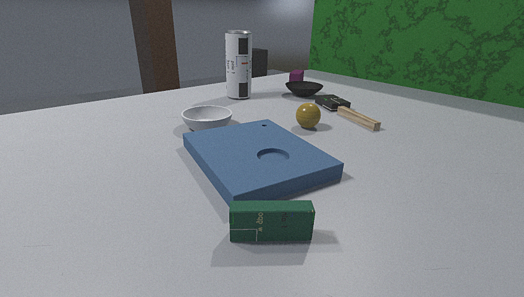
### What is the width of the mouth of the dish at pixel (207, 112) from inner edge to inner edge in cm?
7

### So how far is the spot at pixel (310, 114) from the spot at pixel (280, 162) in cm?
14

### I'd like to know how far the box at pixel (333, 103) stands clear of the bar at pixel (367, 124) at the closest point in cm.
1

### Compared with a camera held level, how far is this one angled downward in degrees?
25

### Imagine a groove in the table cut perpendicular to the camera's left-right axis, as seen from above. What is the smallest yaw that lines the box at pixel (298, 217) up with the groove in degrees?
86

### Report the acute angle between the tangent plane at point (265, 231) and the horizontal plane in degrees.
90

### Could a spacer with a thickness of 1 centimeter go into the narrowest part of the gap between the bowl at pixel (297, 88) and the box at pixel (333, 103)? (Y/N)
Y.

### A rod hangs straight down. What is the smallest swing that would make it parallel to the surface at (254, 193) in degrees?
1

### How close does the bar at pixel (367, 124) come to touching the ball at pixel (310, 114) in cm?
7

